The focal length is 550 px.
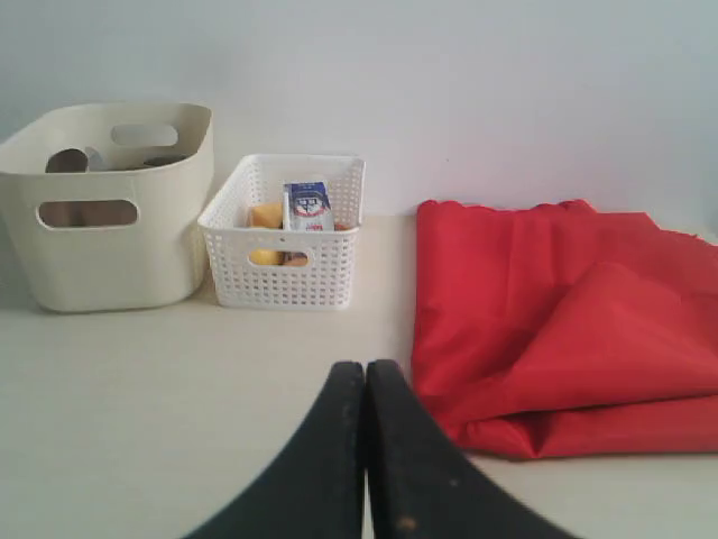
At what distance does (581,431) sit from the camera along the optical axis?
0.374 metres

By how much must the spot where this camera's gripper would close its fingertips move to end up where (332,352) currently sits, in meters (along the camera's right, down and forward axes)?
(-0.022, 0.055, 0.352)

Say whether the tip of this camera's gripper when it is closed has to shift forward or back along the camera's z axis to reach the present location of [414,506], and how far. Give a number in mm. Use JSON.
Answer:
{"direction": "back", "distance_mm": 54}

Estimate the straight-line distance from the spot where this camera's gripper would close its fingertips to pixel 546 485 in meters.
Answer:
0.291

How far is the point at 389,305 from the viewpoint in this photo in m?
0.539

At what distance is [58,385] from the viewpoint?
42.8 centimetres

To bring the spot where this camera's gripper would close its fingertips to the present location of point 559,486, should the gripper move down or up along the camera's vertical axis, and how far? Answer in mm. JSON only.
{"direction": "down", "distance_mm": 119}

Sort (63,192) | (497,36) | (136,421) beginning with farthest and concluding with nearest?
(497,36) > (63,192) > (136,421)

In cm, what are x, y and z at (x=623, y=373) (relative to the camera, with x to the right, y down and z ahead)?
(18.4, 8.6, 38.4)

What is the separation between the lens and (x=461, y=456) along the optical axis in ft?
0.262

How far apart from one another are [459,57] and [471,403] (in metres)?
0.404

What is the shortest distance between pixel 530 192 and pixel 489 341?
0.308m

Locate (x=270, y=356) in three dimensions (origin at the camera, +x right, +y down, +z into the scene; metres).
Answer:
(-0.072, 0.091, 0.464)

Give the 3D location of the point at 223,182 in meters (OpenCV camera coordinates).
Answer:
(-0.173, -0.085, 0.722)

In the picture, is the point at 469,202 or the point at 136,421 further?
the point at 469,202

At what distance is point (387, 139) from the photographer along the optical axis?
67.8 cm

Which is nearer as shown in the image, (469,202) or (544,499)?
(544,499)

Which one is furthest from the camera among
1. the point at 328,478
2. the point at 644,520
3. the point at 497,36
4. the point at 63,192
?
the point at 497,36

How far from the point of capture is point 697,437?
0.376 m

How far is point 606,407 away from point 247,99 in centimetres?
50.2

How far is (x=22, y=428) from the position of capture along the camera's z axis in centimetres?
38.9

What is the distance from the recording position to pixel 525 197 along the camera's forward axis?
27.71 inches

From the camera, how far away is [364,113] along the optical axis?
0.662 meters

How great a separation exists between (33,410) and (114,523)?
0.129m

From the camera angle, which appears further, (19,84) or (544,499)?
(19,84)

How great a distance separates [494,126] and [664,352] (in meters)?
0.344

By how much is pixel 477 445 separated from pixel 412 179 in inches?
15.70
